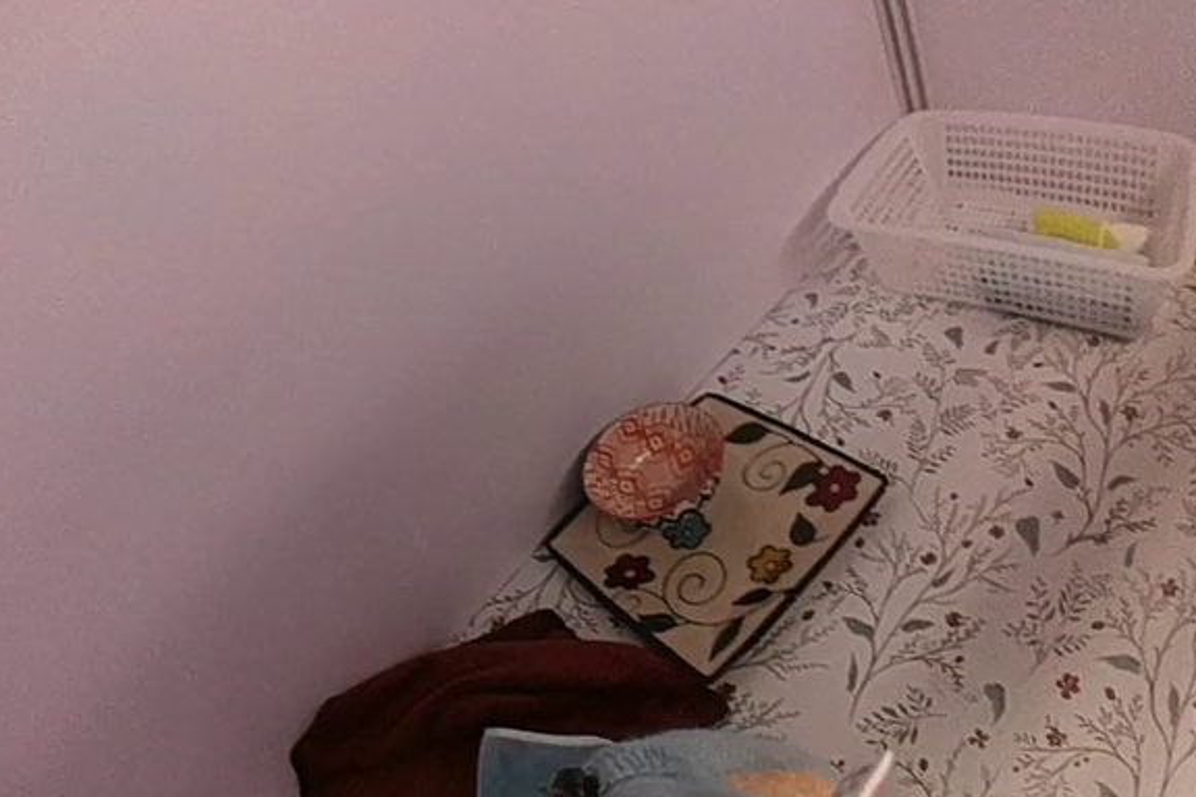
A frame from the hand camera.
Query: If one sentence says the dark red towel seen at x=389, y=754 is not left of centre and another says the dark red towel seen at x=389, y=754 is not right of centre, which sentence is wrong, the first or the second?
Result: The first.
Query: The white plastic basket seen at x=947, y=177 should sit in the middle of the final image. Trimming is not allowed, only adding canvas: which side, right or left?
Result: Right.
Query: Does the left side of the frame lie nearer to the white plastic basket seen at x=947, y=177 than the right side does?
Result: No.
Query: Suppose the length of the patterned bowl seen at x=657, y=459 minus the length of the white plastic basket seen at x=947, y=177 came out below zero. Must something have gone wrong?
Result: No.
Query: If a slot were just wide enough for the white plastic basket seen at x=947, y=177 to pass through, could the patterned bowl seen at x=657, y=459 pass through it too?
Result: Yes.
